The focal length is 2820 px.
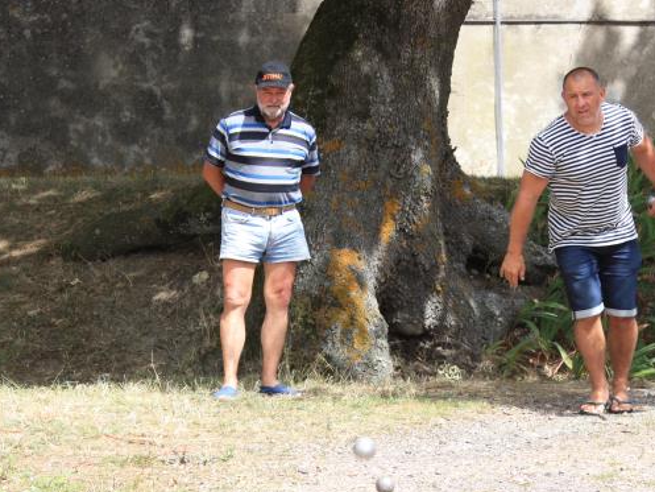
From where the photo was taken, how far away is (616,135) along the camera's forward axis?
14006 mm

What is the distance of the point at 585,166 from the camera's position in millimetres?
13980

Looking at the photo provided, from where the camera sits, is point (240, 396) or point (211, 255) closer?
point (240, 396)

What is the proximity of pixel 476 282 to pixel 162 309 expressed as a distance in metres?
2.45

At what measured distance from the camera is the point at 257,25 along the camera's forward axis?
29.1 meters

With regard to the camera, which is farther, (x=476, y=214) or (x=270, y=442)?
(x=476, y=214)

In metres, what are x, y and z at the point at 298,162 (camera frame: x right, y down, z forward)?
(-0.16, -0.45, 15.44)

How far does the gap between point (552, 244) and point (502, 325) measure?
473cm

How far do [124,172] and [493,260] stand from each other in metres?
9.19

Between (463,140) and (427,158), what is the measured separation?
1149cm

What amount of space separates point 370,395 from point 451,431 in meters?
2.02

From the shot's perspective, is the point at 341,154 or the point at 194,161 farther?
the point at 194,161

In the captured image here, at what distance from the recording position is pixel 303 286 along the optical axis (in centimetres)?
1748

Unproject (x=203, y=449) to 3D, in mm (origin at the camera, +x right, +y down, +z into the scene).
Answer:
(-553, 906, 12590)

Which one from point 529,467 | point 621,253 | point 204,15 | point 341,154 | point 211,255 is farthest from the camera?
point 204,15

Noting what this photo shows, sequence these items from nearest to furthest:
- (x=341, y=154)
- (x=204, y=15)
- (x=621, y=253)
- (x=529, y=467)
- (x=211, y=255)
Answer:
(x=529, y=467)
(x=621, y=253)
(x=341, y=154)
(x=211, y=255)
(x=204, y=15)

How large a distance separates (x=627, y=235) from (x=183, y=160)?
1498 centimetres

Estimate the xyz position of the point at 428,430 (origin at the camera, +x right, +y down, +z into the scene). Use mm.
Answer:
(489, 889, 13603)

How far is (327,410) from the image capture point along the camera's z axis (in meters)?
14.4

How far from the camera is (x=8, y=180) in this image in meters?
25.8

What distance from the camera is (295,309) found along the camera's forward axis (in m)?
17.3

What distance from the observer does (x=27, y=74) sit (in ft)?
92.4

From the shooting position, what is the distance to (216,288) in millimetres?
20853
